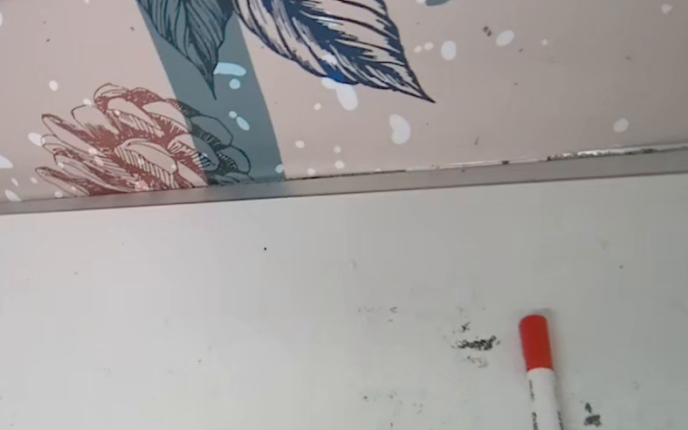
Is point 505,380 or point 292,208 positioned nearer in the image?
point 505,380

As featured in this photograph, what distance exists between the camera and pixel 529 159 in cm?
57.8

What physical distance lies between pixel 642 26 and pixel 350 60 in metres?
0.195

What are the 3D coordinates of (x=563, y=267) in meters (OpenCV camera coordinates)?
(0.149, 0.039, 0.486)

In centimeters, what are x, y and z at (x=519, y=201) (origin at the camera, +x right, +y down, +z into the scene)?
(12.9, -0.5, 52.9)

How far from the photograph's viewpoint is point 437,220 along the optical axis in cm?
53.1

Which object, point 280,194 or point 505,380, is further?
point 280,194

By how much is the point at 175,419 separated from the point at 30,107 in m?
0.363

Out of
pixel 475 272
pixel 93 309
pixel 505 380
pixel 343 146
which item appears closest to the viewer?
pixel 505 380

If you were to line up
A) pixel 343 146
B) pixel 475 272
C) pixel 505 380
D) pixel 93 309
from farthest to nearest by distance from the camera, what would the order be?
1. pixel 343 146
2. pixel 93 309
3. pixel 475 272
4. pixel 505 380

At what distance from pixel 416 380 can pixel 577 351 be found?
4.03 inches

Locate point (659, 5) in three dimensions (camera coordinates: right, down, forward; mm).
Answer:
(195, -124, 487)

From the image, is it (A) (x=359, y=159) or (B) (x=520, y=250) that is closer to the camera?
(B) (x=520, y=250)

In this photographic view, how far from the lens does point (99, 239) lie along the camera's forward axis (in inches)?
23.28

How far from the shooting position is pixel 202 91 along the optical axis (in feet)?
1.849

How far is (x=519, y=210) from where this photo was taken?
52.4cm

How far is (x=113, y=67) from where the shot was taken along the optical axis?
55.1cm

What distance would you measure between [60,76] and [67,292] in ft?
0.675

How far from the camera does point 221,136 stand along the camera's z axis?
598 mm

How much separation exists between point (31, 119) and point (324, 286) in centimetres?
37.0

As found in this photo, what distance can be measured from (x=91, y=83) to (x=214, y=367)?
299 millimetres

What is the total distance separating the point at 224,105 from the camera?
0.572m

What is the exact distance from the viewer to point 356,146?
589mm
